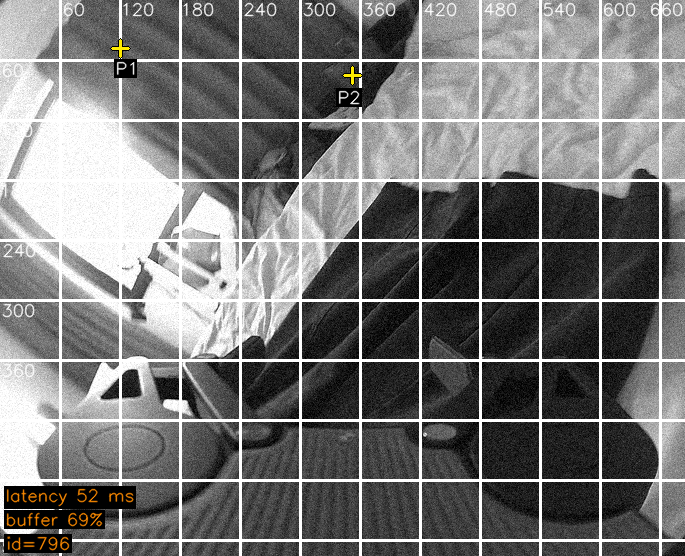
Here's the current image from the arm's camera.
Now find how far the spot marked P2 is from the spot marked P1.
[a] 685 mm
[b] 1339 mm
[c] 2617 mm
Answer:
[b] 1339 mm
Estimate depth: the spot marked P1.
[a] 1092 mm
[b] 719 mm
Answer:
[a] 1092 mm
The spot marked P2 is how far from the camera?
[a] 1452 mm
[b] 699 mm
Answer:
[a] 1452 mm
